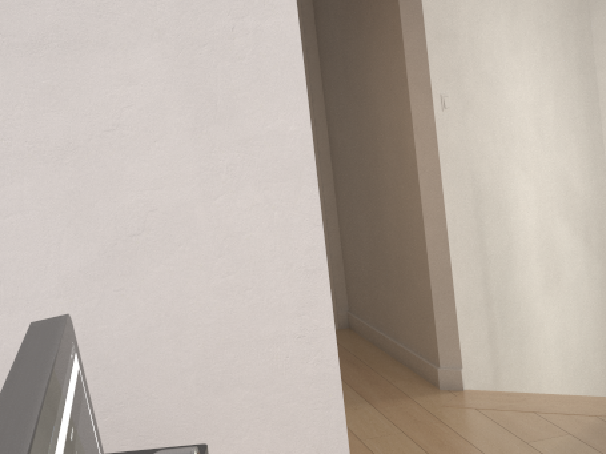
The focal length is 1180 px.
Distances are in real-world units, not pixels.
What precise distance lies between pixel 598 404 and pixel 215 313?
3274mm

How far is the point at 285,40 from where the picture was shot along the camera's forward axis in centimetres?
193

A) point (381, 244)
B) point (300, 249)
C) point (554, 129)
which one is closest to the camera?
point (300, 249)

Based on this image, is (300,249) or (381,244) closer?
(300,249)

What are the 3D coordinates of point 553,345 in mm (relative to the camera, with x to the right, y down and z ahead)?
(1297, 610, 6235)

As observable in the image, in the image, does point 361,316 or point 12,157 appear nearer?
point 12,157

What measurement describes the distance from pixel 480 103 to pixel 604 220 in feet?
5.94

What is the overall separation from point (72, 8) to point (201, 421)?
2.31ft

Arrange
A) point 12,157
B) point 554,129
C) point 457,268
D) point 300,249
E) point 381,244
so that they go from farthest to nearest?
point 554,129
point 381,244
point 457,268
point 300,249
point 12,157

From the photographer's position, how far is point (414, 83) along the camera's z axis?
5166 millimetres

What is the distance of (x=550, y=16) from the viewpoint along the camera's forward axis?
6.41 meters

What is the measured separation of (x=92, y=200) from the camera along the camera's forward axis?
1887mm

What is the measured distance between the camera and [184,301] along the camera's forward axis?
6.36 feet

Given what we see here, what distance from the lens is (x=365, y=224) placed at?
6194 millimetres

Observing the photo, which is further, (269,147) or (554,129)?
(554,129)

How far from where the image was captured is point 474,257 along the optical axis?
214 inches

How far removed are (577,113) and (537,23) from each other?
0.71 metres

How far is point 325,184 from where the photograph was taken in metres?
6.71

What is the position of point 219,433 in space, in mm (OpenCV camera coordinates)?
(-139, 339, 1972)

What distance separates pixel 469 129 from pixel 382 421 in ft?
4.61

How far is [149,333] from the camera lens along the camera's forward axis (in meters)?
1.93

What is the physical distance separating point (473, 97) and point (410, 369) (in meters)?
1.33

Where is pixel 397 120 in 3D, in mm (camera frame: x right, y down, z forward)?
(433, -489, 5406)
